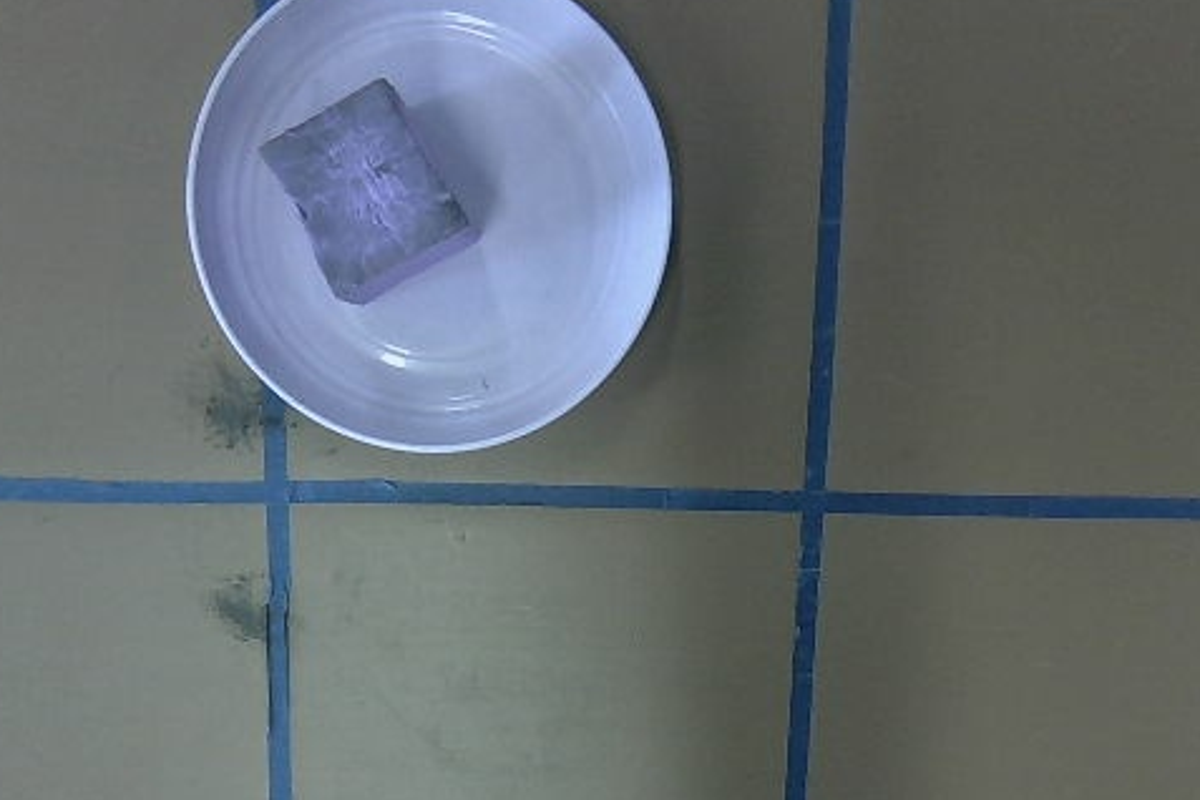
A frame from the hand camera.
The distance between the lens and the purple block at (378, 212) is 0.443m.
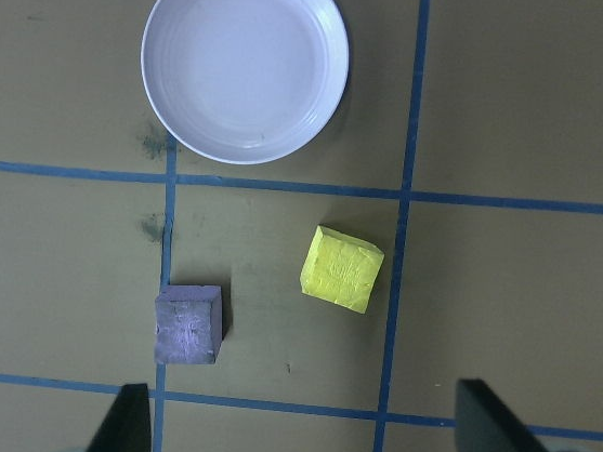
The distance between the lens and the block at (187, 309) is 0.476m.
